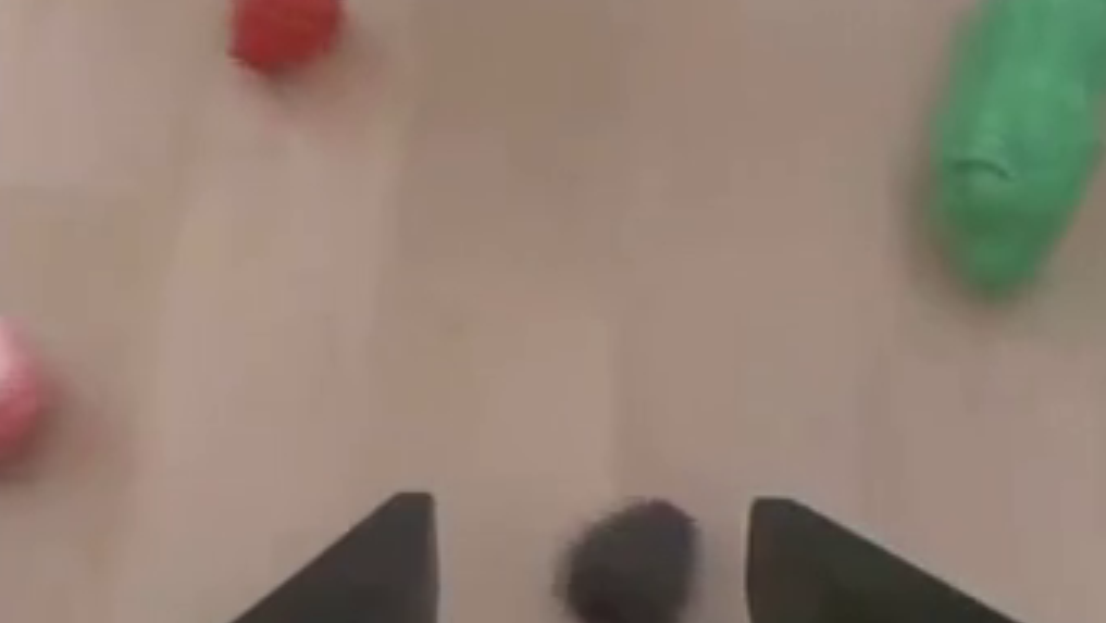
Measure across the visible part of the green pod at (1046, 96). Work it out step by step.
Physical size ≈ 2.8 cm
Edges: (955, 70), (1105, 113)
Size in pixels = √((1105 − 955)² + (113 − 70)²) = 156 px
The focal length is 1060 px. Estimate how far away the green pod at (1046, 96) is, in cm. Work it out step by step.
Distance = focal length × physical size / size in pixels = 1060 × 2.8 / 156 = 19.0 cm
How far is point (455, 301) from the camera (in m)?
0.218
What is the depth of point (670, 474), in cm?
20.3
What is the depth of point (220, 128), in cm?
23.6
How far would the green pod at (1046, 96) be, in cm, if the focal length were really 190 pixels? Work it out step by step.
Distance = focal length × physical size / size in pixels = 190 × 2.8 / 156 = 3.4 cm
